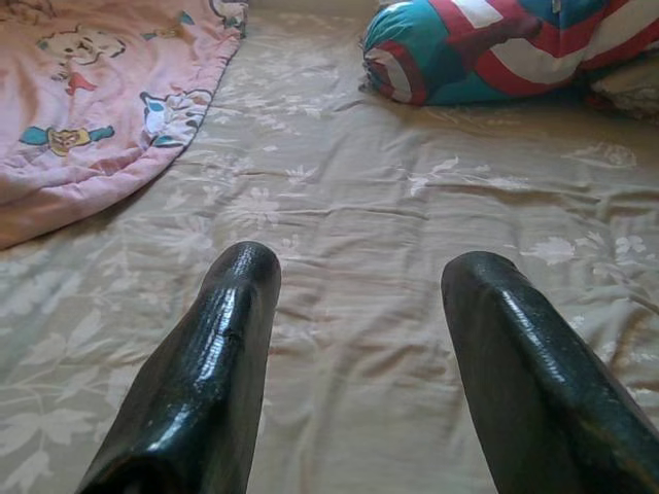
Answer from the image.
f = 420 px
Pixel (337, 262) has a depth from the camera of 51.6 cm.
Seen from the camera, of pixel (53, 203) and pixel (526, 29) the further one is pixel (526, 29).
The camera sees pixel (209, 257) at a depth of 50.6 cm.
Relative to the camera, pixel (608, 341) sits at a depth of 44.6 cm.
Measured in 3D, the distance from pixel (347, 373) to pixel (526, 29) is 70.9 cm.
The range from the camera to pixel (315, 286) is 48.5 cm.
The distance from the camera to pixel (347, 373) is 40.3 cm.
